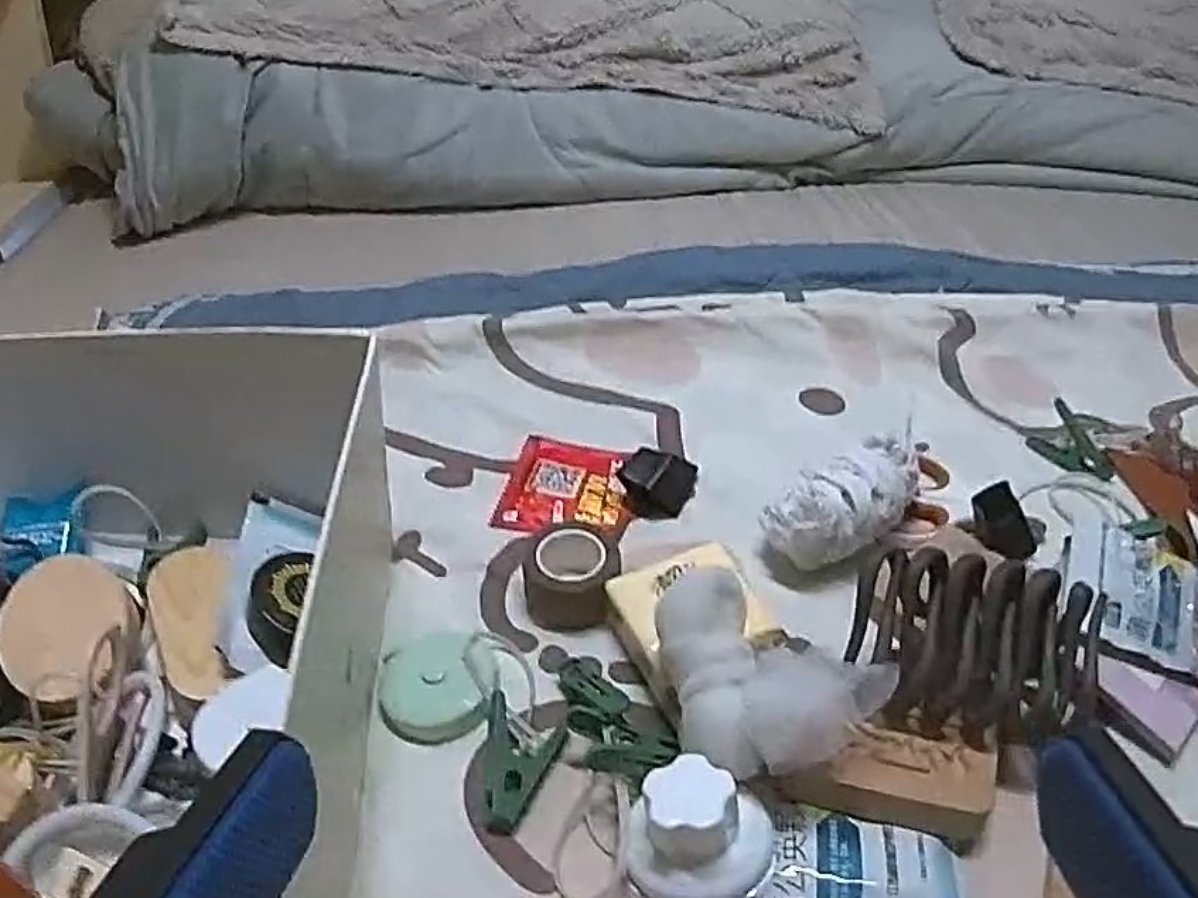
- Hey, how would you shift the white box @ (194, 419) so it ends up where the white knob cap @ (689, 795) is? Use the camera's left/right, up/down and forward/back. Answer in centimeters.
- right: 21.7 centimetres / down: 12.4 centimetres / back: 9.4 centimetres
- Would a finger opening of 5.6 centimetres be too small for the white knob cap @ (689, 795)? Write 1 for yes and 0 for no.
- 0
